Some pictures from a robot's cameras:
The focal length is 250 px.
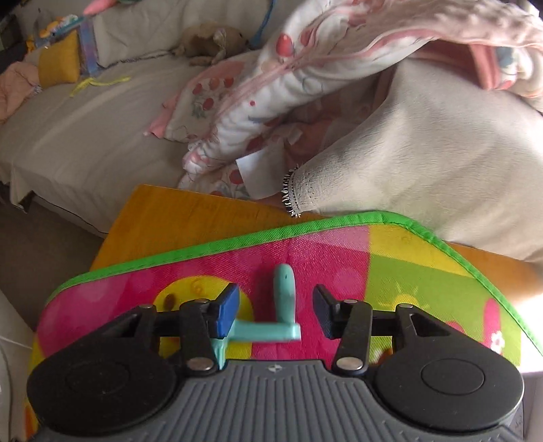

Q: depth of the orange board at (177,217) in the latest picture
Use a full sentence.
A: The estimated depth of the orange board at (177,217) in the latest picture from the camera is 230 millimeters.
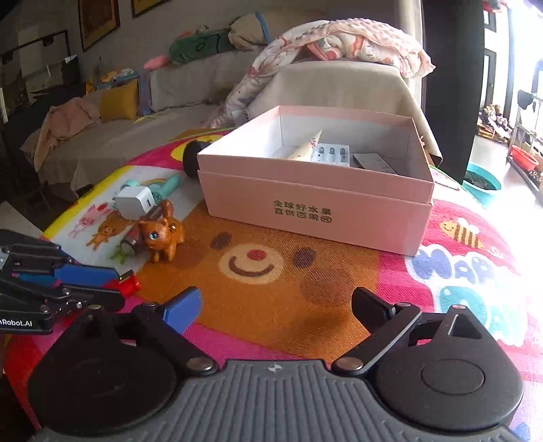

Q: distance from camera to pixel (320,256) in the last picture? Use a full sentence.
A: Along the camera's viewing axis, pixel (320,256) in the last picture is 200 millimeters out.
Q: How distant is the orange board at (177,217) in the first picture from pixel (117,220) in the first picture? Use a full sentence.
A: A straight line from pixel (117,220) in the first picture to the orange board at (177,217) in the first picture would be 75 millimeters long.
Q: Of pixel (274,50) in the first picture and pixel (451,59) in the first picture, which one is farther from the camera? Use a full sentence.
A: Depth comparison of pixel (451,59) in the first picture and pixel (274,50) in the first picture: the farther is pixel (274,50) in the first picture.
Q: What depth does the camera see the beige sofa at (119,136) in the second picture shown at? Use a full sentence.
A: The depth at the beige sofa at (119,136) in the second picture shown is 925 millimeters.
